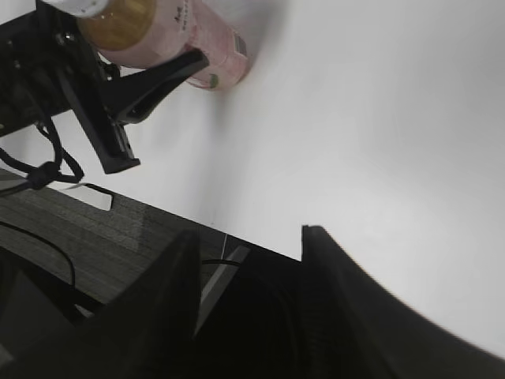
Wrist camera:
[INFO] fingertips to the bottle located at (190,39): 186 millimeters
